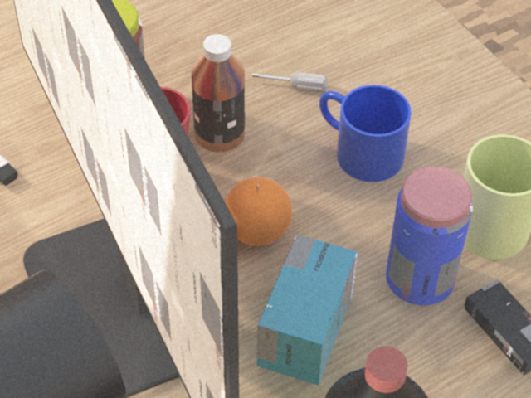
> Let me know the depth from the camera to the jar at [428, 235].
1.18 m
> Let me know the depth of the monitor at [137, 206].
1.00 m
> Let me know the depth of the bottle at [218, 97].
1.34 m
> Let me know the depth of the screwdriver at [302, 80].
1.46 m
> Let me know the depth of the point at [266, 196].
1.28 m
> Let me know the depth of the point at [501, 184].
1.34 m
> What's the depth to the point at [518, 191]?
1.33 m
